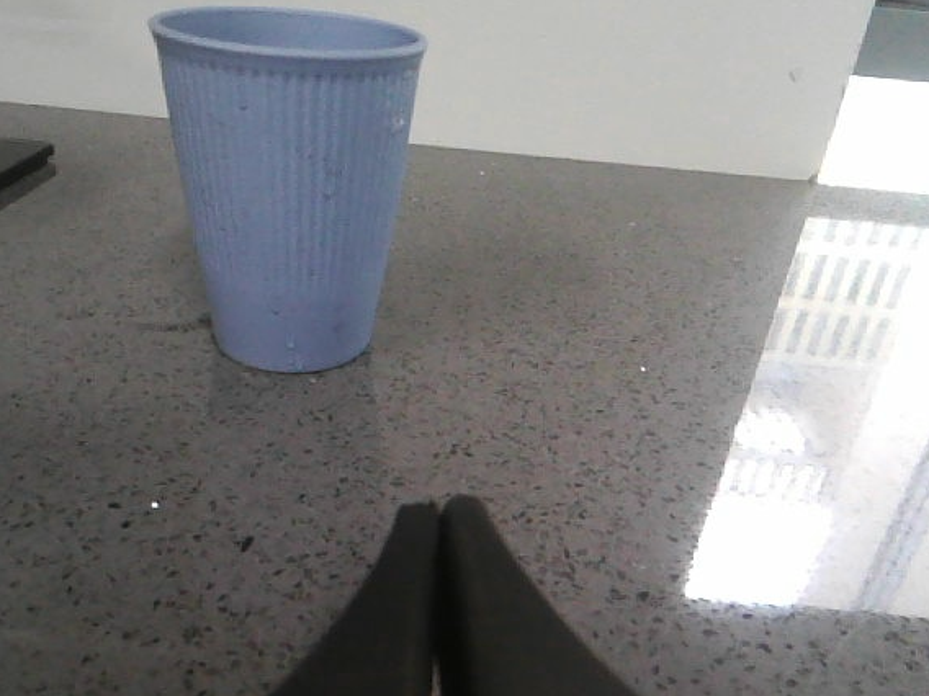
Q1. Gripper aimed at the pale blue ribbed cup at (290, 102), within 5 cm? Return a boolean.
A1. False

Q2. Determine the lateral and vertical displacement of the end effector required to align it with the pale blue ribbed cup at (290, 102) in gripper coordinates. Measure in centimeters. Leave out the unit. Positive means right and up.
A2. [-4.2, 5.5]

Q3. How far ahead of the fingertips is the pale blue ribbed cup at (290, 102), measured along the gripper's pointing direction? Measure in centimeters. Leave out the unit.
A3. 13.0

